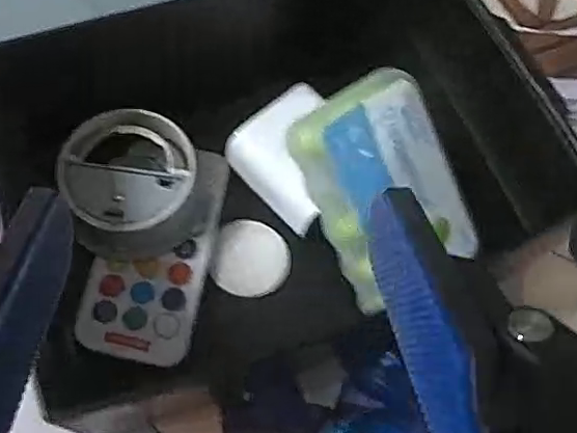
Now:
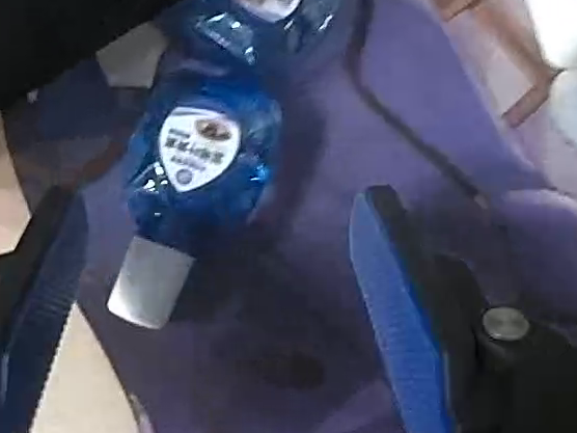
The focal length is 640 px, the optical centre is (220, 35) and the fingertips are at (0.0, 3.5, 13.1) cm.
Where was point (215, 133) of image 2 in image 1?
out of view
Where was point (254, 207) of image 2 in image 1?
out of view
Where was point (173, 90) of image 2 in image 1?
[359, 423]
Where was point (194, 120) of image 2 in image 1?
out of view
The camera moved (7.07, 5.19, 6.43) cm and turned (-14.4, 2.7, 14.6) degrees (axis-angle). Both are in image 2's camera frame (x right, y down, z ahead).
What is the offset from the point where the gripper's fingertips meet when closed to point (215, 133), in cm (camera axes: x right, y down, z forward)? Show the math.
Same point in image 1: out of view, so can't triangulate
Estimated depth: about 13.0 cm
Right of the camera = (x - centre x) * depth / focal length = (215 - 220) * 13.0 / 640 = -0.1 cm
Down from the camera = (y - centre y) * depth / focal length = (133 - 35) * 13.0 / 640 = 2.0 cm
From the fingertips = (right, down, depth) - fingertips = (-0.1, 2.0, 13.0) - (0.0, 3.5, 13.1) = (-0.1, -1.5, -0.1) cm
Between the fingers? maybe
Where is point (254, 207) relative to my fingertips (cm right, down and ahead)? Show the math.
Same point in image 1: out of view, so can't triangulate
Estimated depth: about 13.1 cm
Right of the camera = (x - centre x) * depth / focal length = (254 - 220) * 13.1 / 640 = 0.7 cm
Down from the camera = (y - centre y) * depth / focal length = (207 - 35) * 13.1 / 640 = 3.5 cm
From the fingertips = (right, down, depth) - fingertips = (0.7, 3.5, 13.1) - (0.0, 3.5, 13.1) = (0.7, 0.0, 0.0) cm
Between the fingers? yes
